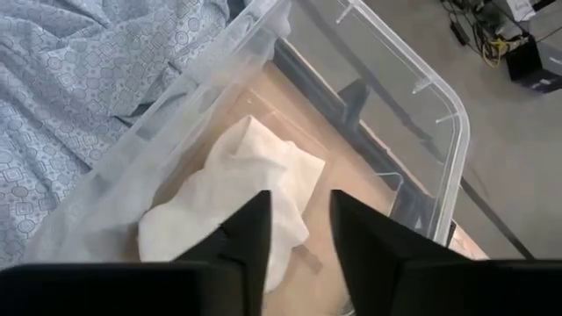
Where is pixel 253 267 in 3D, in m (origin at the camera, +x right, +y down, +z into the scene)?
(-0.007, 0.027, 0.070)

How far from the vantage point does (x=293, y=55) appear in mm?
333

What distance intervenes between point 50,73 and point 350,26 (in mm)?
219

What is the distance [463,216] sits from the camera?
182.1cm

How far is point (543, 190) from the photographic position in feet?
7.513

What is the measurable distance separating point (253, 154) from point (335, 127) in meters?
0.146

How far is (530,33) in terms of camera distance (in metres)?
2.498

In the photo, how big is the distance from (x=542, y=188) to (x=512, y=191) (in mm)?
428

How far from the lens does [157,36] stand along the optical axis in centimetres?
17.4

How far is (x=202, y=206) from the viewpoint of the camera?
25.3 centimetres

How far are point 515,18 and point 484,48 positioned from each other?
1.300 ft

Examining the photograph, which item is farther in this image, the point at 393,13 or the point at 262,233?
the point at 393,13

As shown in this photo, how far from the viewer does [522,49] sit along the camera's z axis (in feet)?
8.109

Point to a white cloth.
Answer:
[234, 197]

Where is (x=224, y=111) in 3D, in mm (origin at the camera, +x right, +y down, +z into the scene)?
(-59, -49, 303)

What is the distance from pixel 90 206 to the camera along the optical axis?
19.2cm

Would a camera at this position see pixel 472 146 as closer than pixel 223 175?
No

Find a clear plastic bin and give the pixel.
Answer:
(413, 96)

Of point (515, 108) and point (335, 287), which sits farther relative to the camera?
point (515, 108)
